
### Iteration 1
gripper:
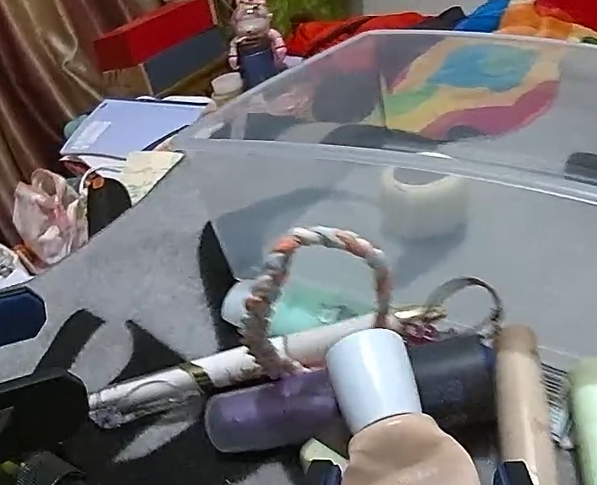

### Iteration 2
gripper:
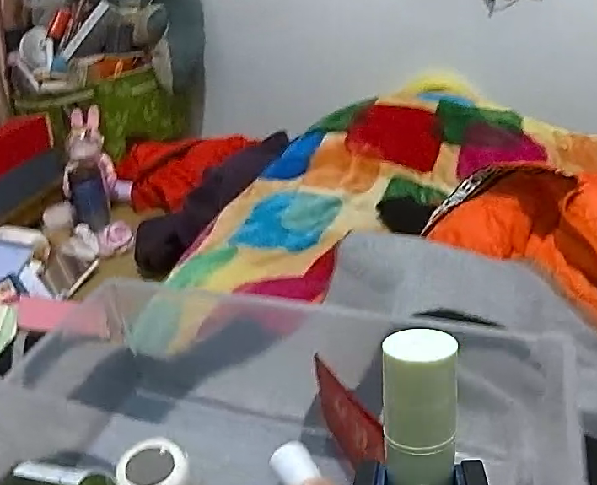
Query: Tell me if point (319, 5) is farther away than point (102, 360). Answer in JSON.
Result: {"result": true}
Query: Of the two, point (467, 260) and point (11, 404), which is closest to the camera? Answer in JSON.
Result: {"result": "point (11, 404)"}
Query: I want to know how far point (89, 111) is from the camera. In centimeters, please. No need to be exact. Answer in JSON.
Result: {"result_cm": 122}
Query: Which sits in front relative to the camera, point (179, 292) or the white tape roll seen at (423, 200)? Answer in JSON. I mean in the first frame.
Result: {"result": "white tape roll seen at (423, 200)"}
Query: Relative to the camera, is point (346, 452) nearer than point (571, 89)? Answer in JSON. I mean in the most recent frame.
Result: {"result": true}
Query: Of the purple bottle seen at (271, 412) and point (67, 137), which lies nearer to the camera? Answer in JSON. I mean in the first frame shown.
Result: {"result": "purple bottle seen at (271, 412)"}
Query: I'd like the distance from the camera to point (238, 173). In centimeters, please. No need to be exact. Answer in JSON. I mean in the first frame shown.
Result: {"result_cm": 19}
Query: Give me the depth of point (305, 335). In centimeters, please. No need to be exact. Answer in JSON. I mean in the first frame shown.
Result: {"result_cm": 17}
